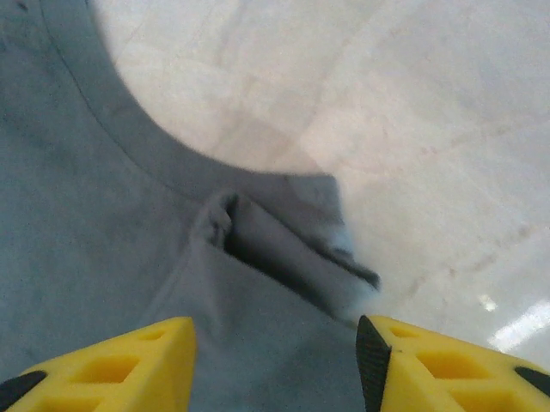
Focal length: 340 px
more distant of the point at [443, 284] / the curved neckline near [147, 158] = curved neckline near [147, 158]
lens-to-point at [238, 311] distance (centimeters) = 16.4
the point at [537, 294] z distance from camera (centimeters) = 14.1
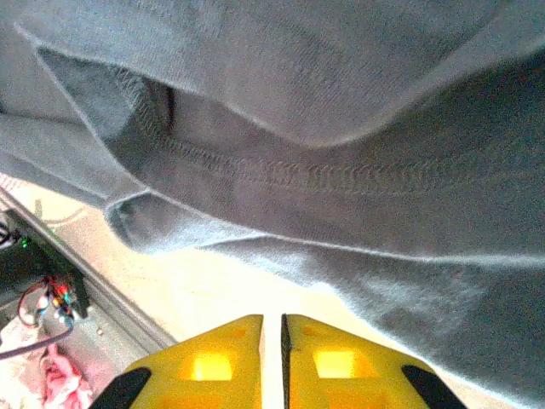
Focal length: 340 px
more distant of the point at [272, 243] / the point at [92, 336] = point at [92, 336]
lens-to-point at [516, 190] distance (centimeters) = 7.9
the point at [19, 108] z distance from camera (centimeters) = 27.4
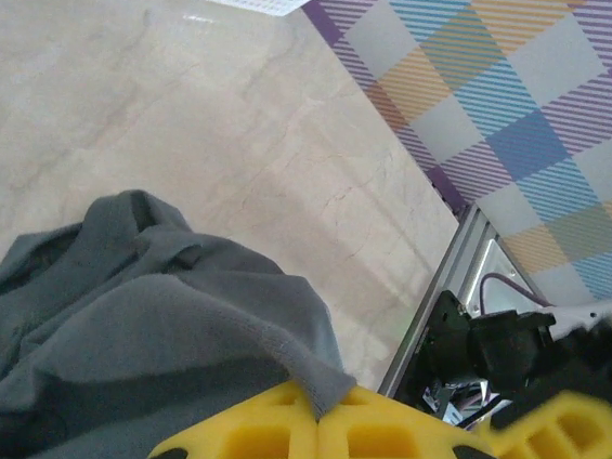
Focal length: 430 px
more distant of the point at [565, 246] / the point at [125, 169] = point at [565, 246]
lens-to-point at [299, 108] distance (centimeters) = 53.1
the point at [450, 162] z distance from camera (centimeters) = 70.3
